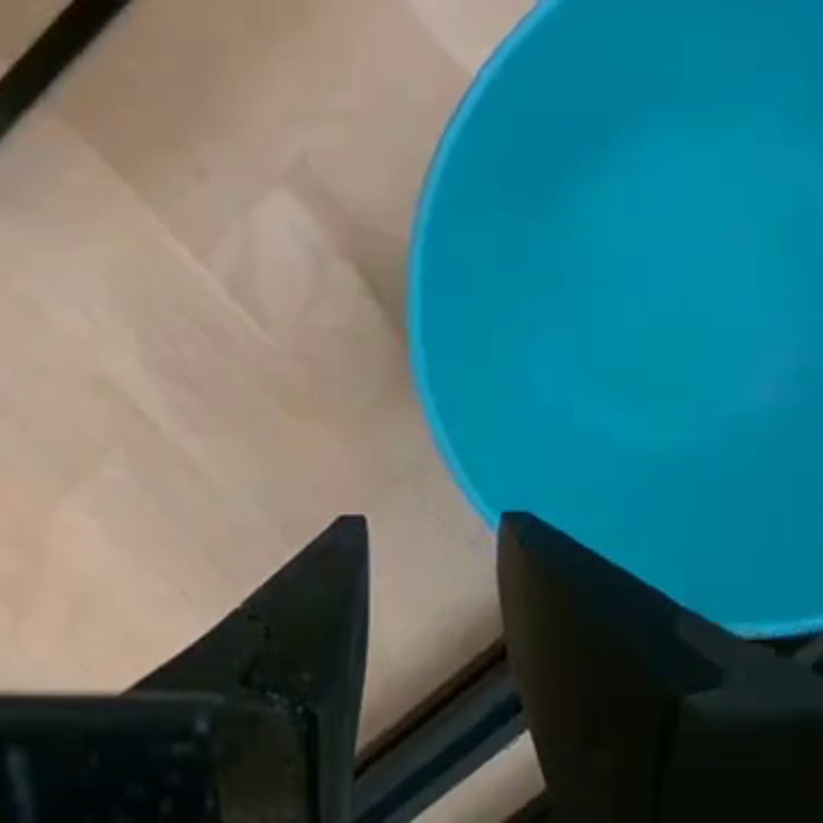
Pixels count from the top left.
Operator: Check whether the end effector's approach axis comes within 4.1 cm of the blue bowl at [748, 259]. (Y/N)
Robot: N
